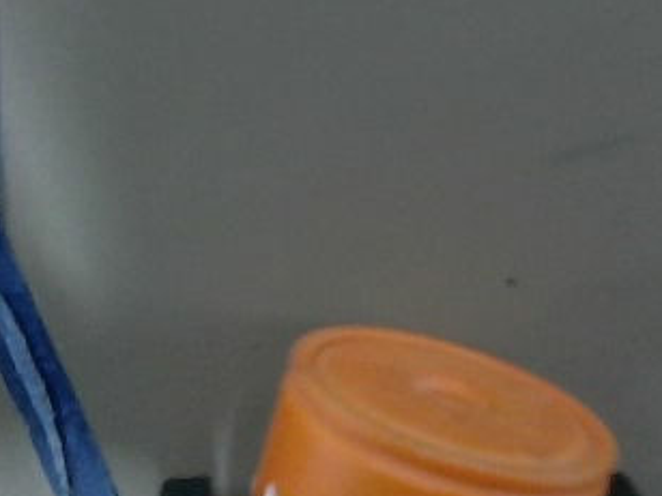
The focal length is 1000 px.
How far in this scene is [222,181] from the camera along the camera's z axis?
159 millimetres

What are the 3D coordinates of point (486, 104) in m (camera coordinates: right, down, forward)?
(0.025, -0.023, 0.157)

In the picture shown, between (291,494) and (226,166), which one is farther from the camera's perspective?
(226,166)

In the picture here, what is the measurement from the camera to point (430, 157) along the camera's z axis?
0.522ft

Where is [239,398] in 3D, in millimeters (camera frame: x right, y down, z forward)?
(-15, 25, 168)

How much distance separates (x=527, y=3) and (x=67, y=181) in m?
0.078

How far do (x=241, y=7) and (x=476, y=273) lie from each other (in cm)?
5.7

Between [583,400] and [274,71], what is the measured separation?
2.95 inches

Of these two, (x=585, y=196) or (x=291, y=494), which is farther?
(x=585, y=196)

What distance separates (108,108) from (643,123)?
0.279 ft

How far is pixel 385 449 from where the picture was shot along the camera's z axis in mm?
125

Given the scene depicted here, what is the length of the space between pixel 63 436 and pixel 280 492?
0.171 ft

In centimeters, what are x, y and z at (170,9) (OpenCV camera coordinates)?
(-2.5, -3.7, 15.3)

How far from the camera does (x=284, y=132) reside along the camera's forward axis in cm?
15.8

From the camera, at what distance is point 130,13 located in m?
0.153

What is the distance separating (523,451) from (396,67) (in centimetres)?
6.1

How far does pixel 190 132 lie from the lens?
157 mm

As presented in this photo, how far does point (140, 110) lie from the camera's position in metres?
0.157

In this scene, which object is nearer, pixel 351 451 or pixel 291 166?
pixel 351 451

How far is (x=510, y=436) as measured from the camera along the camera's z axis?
13.7 cm

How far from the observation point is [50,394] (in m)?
0.167
